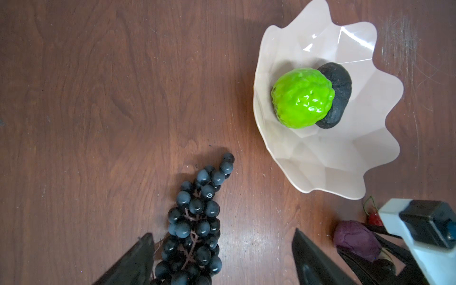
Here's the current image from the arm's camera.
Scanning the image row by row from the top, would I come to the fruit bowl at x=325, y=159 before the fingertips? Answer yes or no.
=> Yes.
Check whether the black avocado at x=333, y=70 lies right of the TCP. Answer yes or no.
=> Yes.
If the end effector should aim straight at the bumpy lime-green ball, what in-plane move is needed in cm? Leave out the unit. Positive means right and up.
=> [10.4, 5.5]
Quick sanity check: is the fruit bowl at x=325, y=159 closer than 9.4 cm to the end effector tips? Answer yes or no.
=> No.
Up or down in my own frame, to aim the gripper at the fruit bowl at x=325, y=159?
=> down
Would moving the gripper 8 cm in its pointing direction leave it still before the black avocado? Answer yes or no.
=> Yes.
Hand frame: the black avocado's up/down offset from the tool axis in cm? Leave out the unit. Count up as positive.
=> 7.6
